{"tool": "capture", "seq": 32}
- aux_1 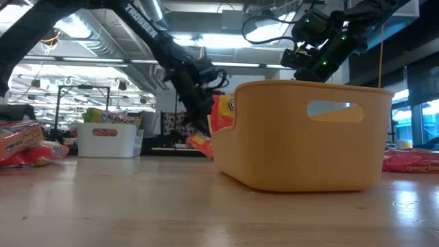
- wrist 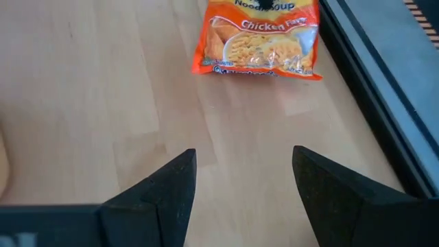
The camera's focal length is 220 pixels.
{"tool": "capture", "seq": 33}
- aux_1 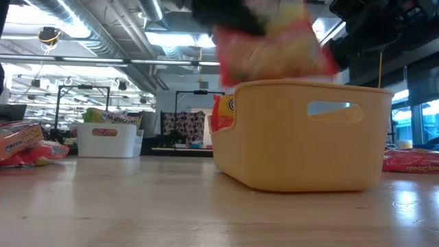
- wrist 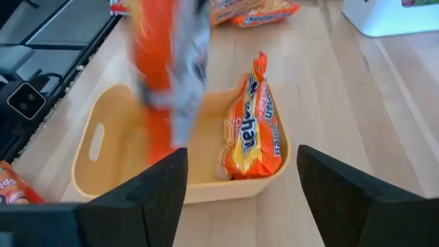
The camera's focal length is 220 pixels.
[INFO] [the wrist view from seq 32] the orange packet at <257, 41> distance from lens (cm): 24.0
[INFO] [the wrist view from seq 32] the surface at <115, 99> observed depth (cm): 23.1
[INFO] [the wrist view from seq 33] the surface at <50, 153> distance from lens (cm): 31.3
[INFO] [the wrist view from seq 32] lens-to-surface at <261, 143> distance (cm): 23.8
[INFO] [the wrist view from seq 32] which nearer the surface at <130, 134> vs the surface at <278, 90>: surface at <130, 134>
